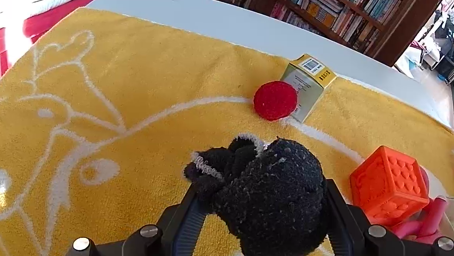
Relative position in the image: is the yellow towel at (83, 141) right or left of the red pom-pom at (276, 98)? Left.
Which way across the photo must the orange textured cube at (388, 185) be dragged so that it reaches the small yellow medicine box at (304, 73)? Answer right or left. Left.
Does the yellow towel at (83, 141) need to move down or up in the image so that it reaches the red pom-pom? Up.
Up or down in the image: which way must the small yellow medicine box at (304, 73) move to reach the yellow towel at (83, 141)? Down.
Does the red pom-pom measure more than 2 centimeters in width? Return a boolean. True
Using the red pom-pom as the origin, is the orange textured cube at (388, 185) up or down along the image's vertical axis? Down.
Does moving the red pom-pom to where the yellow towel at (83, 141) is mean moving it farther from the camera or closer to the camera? Closer.
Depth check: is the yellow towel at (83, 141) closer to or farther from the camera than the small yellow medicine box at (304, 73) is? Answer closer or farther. Closer.
